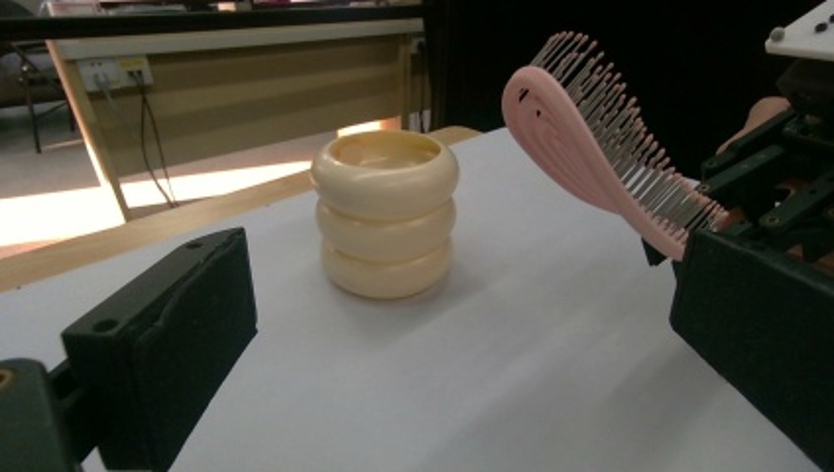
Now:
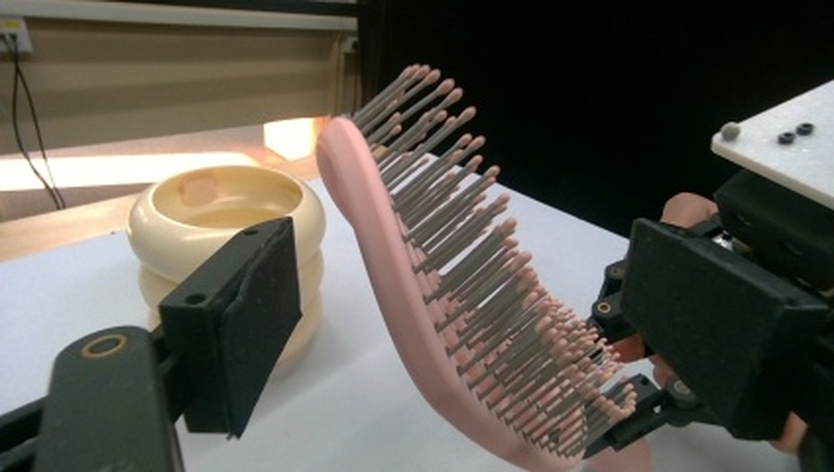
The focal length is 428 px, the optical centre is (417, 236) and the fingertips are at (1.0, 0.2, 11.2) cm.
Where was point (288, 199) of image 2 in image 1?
[420, 157]
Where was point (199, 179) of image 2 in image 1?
[351, 144]
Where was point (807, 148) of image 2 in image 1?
out of view
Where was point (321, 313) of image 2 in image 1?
[451, 256]
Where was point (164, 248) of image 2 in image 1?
[341, 187]
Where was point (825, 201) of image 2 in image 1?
out of view
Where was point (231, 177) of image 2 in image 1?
[374, 142]
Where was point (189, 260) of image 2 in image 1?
[363, 194]
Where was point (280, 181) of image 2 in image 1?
[417, 143]
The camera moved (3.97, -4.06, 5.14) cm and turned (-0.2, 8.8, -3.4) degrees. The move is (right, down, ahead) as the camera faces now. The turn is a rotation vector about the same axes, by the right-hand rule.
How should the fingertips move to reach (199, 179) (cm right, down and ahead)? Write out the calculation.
Match in image 1: (351, 144)
Lens distortion: small
With the camera's turn undone = (351, 144) rotated by (0.2, -8.8, 3.4) degrees = (287, 133)
Shift in x = 287 - 199 = 88 px
Pixels from centre = 287 - 417 = -130 px
Depth = (focal length * move right - pixels from centre * move ahead) / shift = (428 * 3.97 - (-130) * 5.14) / 88 = (1699.16 - (-668.2)) / 88 = 2367.36 / 88 = 26.9 cm
Right of the camera = (x - centre x) * depth / focal length = (199 - 417) * 26.9 / 428 = -13.7 cm
Down from the camera = (y - centre y) * depth / focal length = (179 - 236) * 26.9 / 428 = -3.6 cm
Offset = (right, down, depth) - fingertips = (-13.7, -3.6, 26.9) - (1.0, 0.2, 11.2) = (-14.7, -3.8, 15.7) cm
Between the fingers? no
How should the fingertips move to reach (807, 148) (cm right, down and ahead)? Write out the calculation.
Match in image 1: out of view, so can't triangulate
Depth by eye: about 13.6 cm
Right of the camera = (x - centre x) * depth / focal length = (807 - 417) * 13.6 / 428 = 12.4 cm
Down from the camera = (y - centre y) * depth / focal length = (148 - 236) * 13.6 / 428 = -2.8 cm
Offset = (right, down, depth) - fingertips = (12.4, -2.8, 13.6) - (1.0, 0.2, 11.2) = (11.4, -3.0, 2.4) cm
Between the fingers? no
